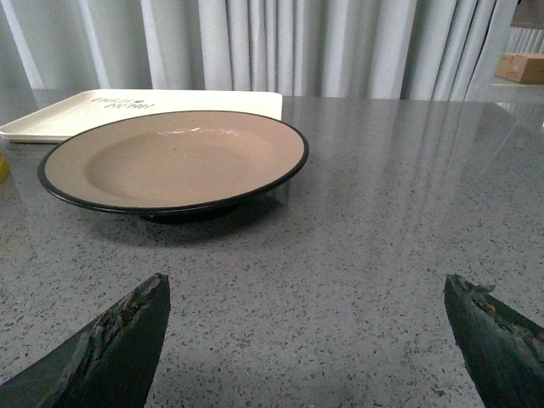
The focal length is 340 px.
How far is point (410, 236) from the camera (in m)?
0.266
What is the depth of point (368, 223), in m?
0.281
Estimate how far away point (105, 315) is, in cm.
7.8
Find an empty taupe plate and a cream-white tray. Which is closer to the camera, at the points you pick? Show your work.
Empty taupe plate: pixel (174, 162), depth ≈ 34.5 cm
Cream-white tray: pixel (103, 110), depth ≈ 57.5 cm
Compare the depths: 34.5 < 57.5
Closer to the camera: empty taupe plate
